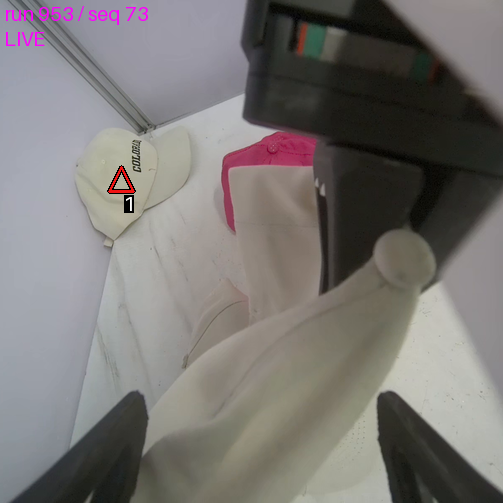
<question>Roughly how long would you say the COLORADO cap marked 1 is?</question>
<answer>about 25 centimetres</answer>
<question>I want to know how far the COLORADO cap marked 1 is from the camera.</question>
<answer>about 54 centimetres</answer>
